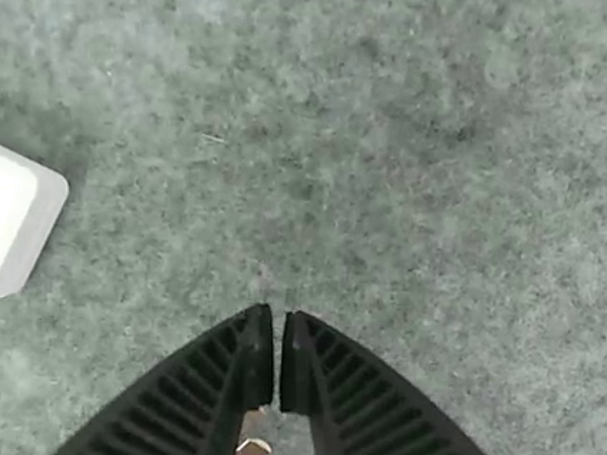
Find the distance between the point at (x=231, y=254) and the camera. 15.3 centimeters
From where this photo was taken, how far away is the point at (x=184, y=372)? 10.9 centimeters
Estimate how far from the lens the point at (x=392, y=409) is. 10.1 centimeters
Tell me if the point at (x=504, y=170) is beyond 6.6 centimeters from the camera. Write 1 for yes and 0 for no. 1
